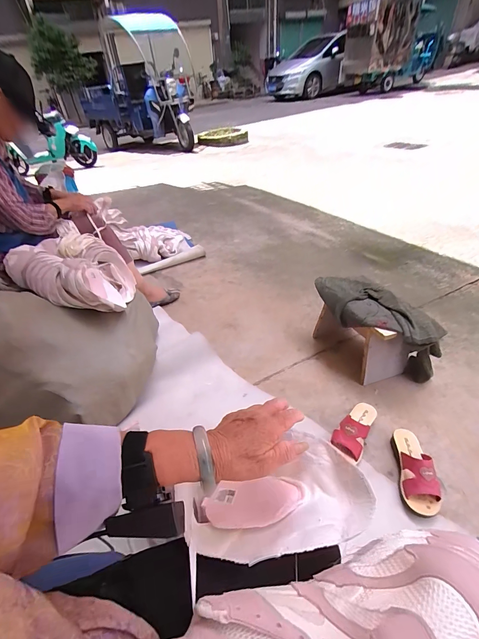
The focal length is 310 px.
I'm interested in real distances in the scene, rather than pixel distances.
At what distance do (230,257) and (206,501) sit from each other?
1.671m

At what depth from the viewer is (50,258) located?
1039mm

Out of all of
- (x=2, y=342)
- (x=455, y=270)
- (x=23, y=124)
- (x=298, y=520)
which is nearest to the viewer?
(x=298, y=520)

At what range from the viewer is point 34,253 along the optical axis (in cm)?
102.4

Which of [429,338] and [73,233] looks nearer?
[429,338]

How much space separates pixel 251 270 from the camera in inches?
65.61

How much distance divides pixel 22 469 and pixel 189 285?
147.6 centimetres

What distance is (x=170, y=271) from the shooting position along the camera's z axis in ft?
5.972

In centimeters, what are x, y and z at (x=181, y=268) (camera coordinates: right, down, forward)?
(-34.4, -28.1, 181.6)

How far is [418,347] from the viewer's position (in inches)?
36.99

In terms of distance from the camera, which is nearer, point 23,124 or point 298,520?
point 298,520

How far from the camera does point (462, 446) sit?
2.872ft

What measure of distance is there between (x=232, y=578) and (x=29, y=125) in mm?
1466

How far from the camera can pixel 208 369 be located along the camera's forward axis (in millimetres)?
1097

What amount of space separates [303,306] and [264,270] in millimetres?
328

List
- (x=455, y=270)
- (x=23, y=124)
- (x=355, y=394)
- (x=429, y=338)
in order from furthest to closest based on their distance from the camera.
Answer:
(x=455, y=270) > (x=23, y=124) > (x=355, y=394) > (x=429, y=338)

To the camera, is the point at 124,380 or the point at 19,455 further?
the point at 124,380

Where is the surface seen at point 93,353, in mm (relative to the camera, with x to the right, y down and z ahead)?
(-437, 105, 895)

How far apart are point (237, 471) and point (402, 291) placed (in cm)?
152.4

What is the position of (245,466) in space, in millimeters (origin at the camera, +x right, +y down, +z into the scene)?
(5, 144, 288)

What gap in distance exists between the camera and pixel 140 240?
1751mm

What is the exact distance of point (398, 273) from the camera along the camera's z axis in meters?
1.719

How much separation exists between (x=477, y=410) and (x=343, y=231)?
1528 mm
